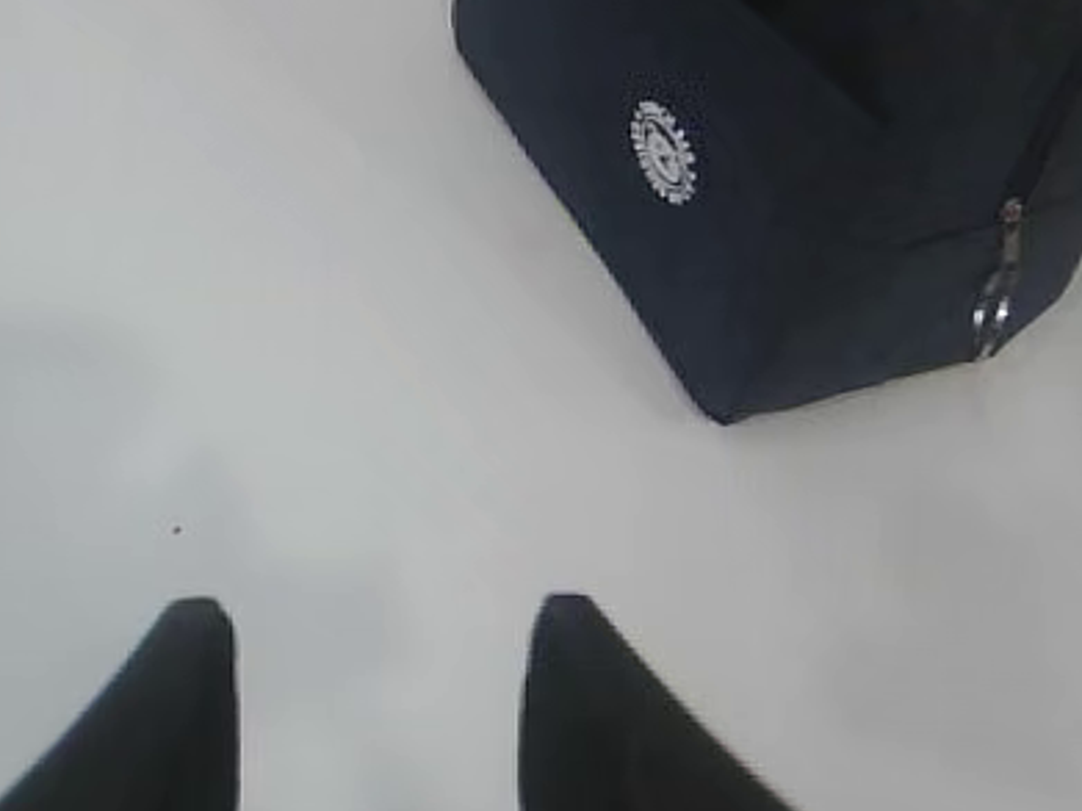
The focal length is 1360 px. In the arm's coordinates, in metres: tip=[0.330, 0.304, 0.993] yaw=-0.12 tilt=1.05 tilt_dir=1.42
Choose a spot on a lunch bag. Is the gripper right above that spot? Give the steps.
Lunch bag: pixel (798, 81)
Going straight down, the gripper lands: below the image
Error right in the image ≈ 0.103 m
Error up in the image ≈ 0.193 m
Image right, in the arm's axes = (cos(yaw), sin(yaw)) = (cos(-0.12), sin(-0.12)) = (0.993, -0.120)
Image up, in the arm's axes = (-sin(yaw), cos(yaw)) = (0.120, 0.993)
Move = error right · image right + error up · image up = 0.103 · (0.993, -0.120) + 0.193 · (0.120, 0.993) = (0.125, 0.179) m
Goal = tip + move = (0.330, 0.304) + (0.125, 0.179) = (0.455, 0.483) m
Distance to move = √(0.125² + 0.179²) = 0.218 m
Lined up (within 0.02 m)? 0.218 ≥ 0.02, so no
